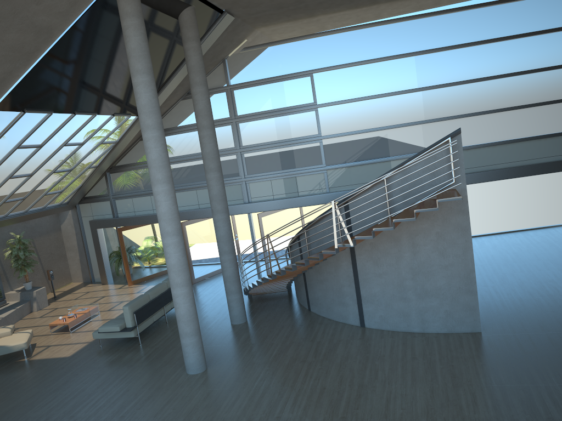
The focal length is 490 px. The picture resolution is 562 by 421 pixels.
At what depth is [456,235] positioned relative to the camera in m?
8.50

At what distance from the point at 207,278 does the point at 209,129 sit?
21.4ft

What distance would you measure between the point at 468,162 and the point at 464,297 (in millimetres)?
6056

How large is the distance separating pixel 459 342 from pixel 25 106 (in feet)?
30.1

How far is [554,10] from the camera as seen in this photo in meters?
12.9

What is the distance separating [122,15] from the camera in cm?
798

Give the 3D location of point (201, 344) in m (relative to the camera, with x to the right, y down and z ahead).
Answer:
(-1.45, 2.43, 8.81)

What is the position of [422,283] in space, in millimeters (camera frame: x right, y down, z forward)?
(2579, 1332, 8848)

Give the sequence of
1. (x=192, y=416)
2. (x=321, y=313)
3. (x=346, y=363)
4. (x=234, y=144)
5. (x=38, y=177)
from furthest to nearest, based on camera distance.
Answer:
1. (x=234, y=144)
2. (x=38, y=177)
3. (x=321, y=313)
4. (x=346, y=363)
5. (x=192, y=416)

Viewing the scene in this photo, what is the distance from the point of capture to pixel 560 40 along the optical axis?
13.0 metres

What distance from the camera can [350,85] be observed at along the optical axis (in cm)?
1358

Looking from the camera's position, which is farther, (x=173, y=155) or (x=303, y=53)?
(x=173, y=155)

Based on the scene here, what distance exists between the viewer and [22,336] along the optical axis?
11100 millimetres

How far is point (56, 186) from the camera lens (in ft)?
47.4

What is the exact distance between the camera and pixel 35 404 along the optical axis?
27.9 feet

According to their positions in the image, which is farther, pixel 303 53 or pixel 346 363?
pixel 303 53

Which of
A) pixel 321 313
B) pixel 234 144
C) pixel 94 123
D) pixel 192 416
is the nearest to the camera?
pixel 192 416

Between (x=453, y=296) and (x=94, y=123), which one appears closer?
(x=453, y=296)

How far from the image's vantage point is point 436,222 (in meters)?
8.56

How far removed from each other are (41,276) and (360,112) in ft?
39.1

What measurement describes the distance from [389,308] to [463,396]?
8.67ft

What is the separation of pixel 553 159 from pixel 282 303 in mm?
8428

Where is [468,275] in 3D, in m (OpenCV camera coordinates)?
(3.30, 1.14, 8.56)
